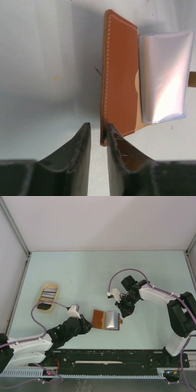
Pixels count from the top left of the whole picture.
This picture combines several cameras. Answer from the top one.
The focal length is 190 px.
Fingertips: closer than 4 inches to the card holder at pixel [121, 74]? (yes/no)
Yes
